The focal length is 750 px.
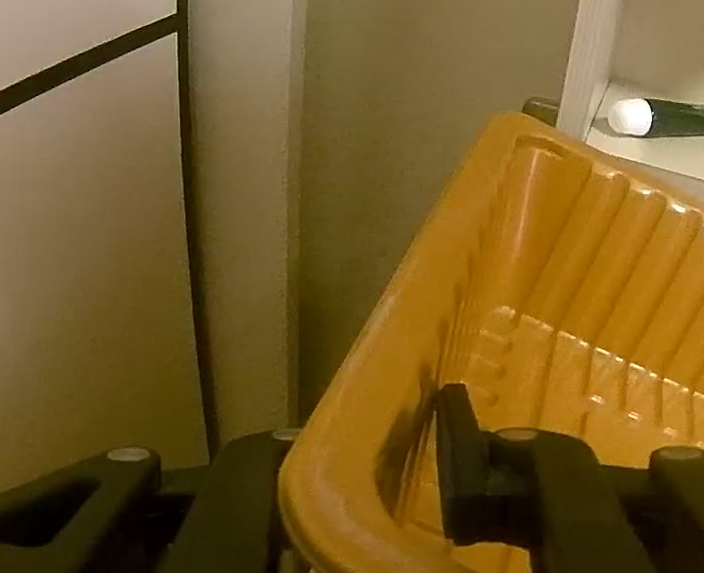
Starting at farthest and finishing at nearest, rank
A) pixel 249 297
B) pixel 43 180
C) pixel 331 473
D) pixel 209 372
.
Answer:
pixel 209 372, pixel 249 297, pixel 43 180, pixel 331 473

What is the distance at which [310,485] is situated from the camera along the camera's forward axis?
9.0 cm

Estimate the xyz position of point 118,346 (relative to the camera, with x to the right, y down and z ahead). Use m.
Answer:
(-0.132, 0.035, 0.408)

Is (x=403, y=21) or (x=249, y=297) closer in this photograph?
(x=403, y=21)

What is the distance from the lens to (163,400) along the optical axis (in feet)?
1.56

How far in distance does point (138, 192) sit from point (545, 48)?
226mm

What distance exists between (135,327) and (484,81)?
240 millimetres

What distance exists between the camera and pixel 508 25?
0.36 m

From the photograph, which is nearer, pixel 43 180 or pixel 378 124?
pixel 43 180

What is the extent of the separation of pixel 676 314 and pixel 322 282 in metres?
0.29

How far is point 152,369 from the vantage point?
0.45m

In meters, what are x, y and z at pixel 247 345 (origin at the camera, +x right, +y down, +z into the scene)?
(-0.070, 0.040, 0.503)

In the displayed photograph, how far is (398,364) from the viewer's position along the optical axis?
12.3cm

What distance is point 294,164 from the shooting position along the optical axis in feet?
1.38

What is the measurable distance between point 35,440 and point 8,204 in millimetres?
129

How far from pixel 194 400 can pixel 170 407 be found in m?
0.03

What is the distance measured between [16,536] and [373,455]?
0.159 ft

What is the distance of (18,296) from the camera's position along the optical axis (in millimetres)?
318

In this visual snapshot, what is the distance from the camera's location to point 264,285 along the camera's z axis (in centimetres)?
46.7

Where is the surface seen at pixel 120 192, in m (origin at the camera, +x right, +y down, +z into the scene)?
(-0.119, -0.046, 0.371)

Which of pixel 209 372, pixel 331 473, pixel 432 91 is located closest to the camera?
pixel 331 473

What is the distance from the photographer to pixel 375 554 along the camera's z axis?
0.08m
